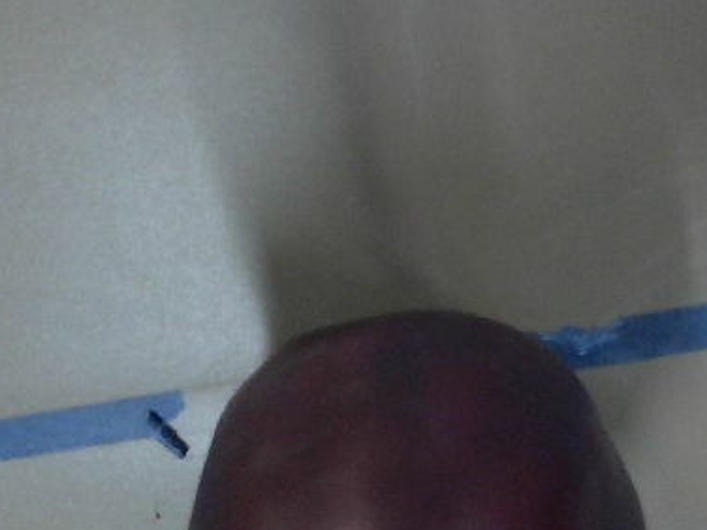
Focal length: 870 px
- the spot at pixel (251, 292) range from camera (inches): 6.7
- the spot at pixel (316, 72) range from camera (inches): 6.0
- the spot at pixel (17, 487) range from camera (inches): 7.5
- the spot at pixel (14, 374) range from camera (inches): 7.1
